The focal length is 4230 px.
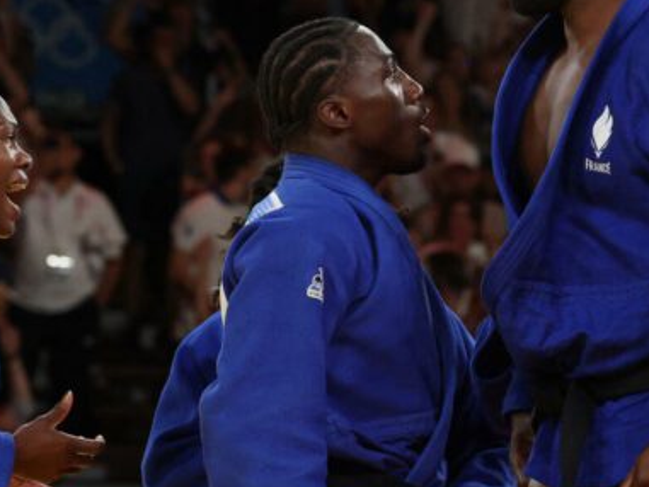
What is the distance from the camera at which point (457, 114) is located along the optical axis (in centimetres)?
2239

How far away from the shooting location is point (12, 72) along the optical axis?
71.1 feet

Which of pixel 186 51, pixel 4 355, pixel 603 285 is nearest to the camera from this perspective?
pixel 603 285

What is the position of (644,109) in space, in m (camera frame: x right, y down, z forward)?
(0.60, -0.25, 7.91)

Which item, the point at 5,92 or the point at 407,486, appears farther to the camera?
the point at 5,92

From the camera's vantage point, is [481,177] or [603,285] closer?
[603,285]

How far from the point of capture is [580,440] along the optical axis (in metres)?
7.90

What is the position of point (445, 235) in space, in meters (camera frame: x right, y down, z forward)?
(0.57, -0.04, 19.74)

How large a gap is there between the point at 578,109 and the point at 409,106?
719 mm

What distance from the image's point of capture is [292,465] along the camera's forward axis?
25.4 ft

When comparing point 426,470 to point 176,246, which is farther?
point 176,246

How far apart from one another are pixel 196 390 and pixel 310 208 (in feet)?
2.39

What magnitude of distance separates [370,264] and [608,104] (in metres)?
0.59

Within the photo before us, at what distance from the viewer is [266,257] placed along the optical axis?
314 inches

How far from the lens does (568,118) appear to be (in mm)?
7997

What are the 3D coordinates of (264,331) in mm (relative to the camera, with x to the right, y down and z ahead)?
(-110, 162, 7831)

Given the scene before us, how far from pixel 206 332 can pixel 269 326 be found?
1.00 m

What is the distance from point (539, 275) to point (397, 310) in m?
0.33

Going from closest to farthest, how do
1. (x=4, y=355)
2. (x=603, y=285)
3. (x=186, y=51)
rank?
(x=603, y=285) < (x=4, y=355) < (x=186, y=51)

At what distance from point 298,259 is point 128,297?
44.7 ft

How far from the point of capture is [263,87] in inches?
346

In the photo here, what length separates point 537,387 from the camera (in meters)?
8.19

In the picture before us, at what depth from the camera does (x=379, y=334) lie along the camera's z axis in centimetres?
817
